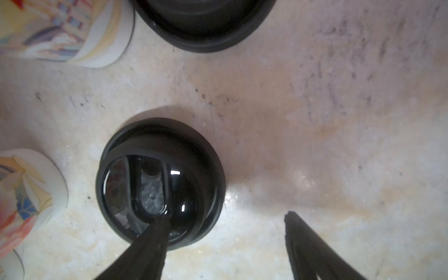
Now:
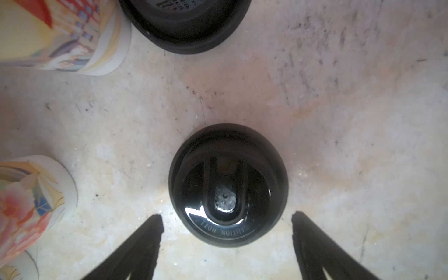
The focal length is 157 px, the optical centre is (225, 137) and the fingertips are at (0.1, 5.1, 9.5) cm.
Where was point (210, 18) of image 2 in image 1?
[228, 14]
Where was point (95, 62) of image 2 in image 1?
[86, 54]
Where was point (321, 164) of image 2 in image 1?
[339, 189]
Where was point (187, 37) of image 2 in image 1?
[199, 33]
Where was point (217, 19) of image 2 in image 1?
[236, 15]
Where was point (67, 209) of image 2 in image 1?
[56, 210]
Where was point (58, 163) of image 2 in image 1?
[48, 160]
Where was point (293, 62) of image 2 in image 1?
[321, 72]
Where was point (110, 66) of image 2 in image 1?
[107, 58]
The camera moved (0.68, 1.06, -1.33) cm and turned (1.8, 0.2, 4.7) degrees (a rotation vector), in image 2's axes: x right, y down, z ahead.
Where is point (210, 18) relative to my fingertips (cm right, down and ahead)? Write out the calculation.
Match in image 1: (228, 14)
Lens distortion: small
With the camera's turn undone = (228, 14) rotated by (-1.8, -0.2, -4.7) degrees = (218, 22)
Disparity in x = 218 - 210 = 8 px, too small to triangulate
Depth by eye ~ 9.4 cm
Right of the camera ~ -0.9 cm
Down from the camera ~ -6.7 cm
From the fingertips = (right, down, depth) - fingertips = (-0.9, -6.7, 9.4) - (0.1, 5.1, 9.5) = (-1.0, -11.8, -0.1) cm
If I closed now, would that point be between the fingertips? no
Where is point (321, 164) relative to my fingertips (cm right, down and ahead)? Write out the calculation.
Match in image 1: (339, 189)
Lens distortion: small
With the camera's turn undone = (339, 189) rotated by (-1.8, -0.2, -4.7) degrees = (343, 185)
Disparity in x = 343 - 321 = 22 px
Pixels from centre = 343 - 225 = 118 px
Depth = (focal length * move right - pixels from centre * move ahead) / disparity = (157 * 0.68 - 118 * (-1.33)) / 22 = (106.76 - (-156.94)) / 22 = 263.7 / 22 = 12.0 cm
Right of the camera ~ 7.3 cm
Down from the camera ~ 1.9 cm
From the fingertips = (right, down, depth) - fingertips = (7.3, 1.9, 12.0) - (0.1, 5.1, 9.5) = (7.2, -3.2, 2.5) cm
If I closed now, would that point be between the fingertips? no
